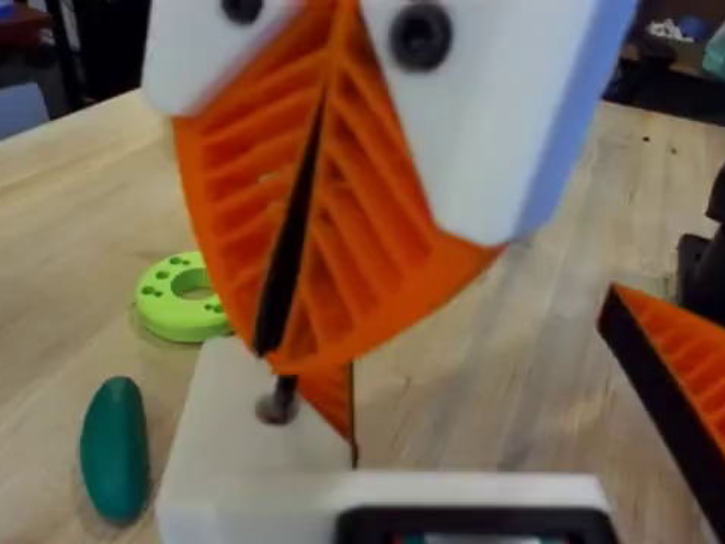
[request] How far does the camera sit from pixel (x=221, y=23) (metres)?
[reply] 0.124 m
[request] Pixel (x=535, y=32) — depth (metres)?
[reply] 0.089 m
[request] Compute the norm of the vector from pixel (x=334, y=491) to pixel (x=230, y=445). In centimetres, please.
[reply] 3.2 cm
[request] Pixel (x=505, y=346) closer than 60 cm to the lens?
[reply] Yes
